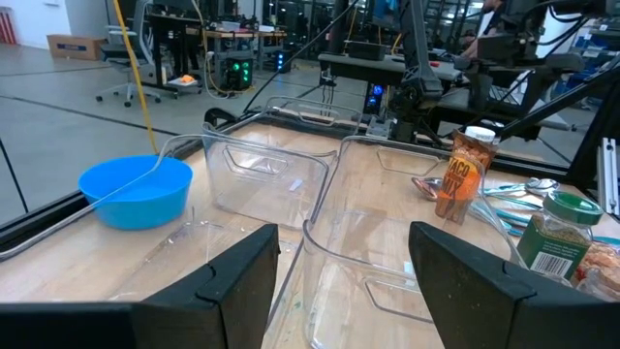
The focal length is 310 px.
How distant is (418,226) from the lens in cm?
10.0

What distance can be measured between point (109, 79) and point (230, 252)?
4486 millimetres

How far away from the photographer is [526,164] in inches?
25.73

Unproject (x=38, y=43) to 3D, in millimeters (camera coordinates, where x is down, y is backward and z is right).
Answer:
(-1860, -4295, -3795)

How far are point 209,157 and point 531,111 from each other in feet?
2.058

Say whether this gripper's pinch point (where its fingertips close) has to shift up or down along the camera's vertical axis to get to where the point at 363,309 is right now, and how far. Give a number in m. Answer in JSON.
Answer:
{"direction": "down", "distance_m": 0.101}

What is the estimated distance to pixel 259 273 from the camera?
81 millimetres

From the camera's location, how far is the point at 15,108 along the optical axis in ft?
8.915

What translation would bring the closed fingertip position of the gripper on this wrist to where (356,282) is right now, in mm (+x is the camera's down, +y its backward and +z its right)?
(87, -207, 34)

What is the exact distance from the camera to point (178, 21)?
3296 mm

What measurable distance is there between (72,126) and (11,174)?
0.867 m

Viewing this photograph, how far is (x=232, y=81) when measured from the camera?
12.215 ft

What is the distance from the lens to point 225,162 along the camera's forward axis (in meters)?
0.400

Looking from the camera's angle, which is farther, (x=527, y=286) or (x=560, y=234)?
(x=560, y=234)

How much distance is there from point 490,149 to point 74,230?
20.81 inches

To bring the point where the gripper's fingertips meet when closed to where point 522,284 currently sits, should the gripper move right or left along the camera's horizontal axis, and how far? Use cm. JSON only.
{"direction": "right", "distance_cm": 3.2}

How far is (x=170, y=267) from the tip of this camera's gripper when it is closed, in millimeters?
255

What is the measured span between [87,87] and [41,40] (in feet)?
5.327

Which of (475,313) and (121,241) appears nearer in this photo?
(475,313)

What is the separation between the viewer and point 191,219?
0.382 m

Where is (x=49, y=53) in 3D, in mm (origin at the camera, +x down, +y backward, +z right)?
(-1771, -4436, -3758)

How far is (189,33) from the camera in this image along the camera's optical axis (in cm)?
337.4

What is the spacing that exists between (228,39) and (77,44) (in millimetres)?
2167

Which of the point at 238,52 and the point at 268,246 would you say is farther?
the point at 238,52

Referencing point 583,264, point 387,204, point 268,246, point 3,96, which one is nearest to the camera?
point 268,246

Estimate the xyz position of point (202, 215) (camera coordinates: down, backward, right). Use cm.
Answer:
(4.8, -39.4, -13.8)

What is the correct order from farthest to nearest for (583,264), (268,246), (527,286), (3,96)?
(3,96) → (583,264) → (268,246) → (527,286)
